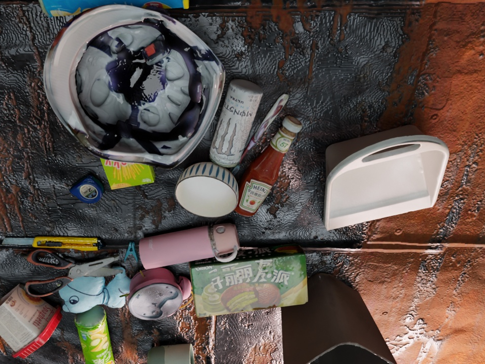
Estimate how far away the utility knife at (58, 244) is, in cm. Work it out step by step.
Opposite edges: (2, 240), (102, 244)
Real size parallel to the image plane ≈ 21.0 cm
Size in the image = √((102 − 2)² + (244 − 240)²) = 100 px
Focal length ≈ 460 px
Depth = focal length × real size / size in the image = 460 × 21.0 / 100 = 96.6 cm
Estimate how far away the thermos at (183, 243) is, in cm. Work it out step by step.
Opposite edges: (139, 253), (239, 241)
Real size parallel to the image plane ≈ 20.4 cm
Size in the image = √((239 − 139)² + (253 − 241)²) = 101 px
Depth = focal length × real size / size in the image = 460 × 20.4 / 101 = 92.9 cm
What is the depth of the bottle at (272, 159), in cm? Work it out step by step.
Opposite edges: (295, 118), (239, 213)
Real size parallel to the image plane ≈ 20.3 cm
Size in the image = √((295 − 239)² + (213 − 118)²) = 110 px
Depth = focal length × real size / size in the image = 460 × 20.3 / 110 = 84.9 cm
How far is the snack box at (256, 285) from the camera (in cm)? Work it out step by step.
Opposite edges: (192, 286), (306, 271)
Real size parallel to the image plane ≈ 24.2 cm
Size in the image = √((306 − 192)² + (286 − 271)²) = 115 px
Depth = focal length × real size / size in the image = 460 × 24.2 / 115 = 96.8 cm
